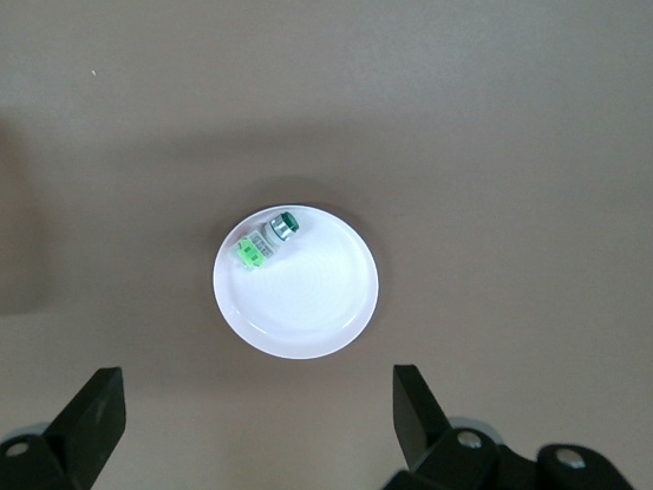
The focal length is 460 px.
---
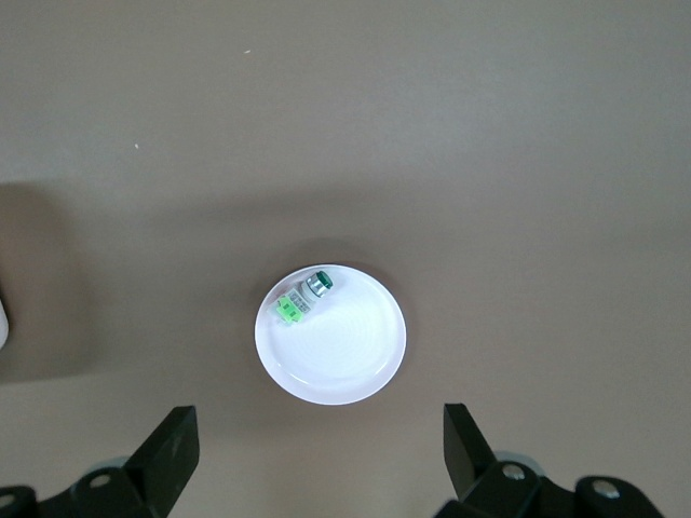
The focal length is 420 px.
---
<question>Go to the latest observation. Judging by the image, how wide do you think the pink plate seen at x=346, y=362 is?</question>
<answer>18.6 centimeters</answer>
